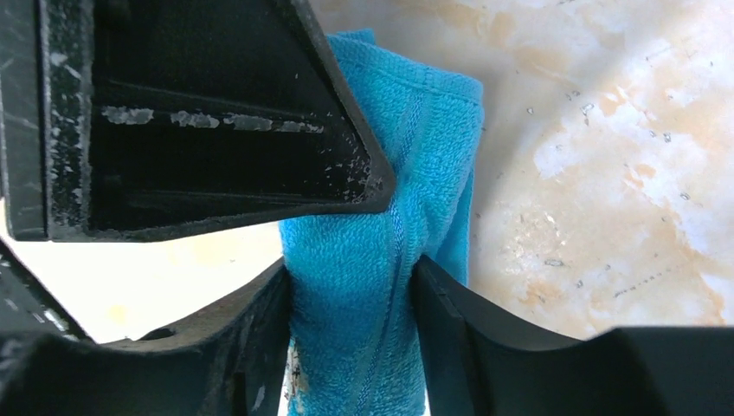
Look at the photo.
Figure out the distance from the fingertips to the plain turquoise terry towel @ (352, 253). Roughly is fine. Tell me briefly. 3 centimetres, roughly.
